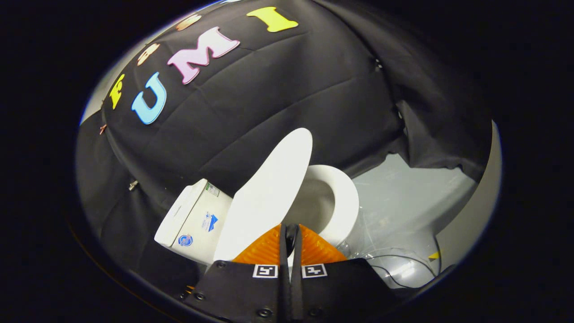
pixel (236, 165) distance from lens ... 29 in.
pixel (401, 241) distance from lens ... 13 in.
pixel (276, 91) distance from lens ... 21 in.
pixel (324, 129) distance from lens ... 26 in.
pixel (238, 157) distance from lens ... 28 in.
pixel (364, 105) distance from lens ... 23 in.
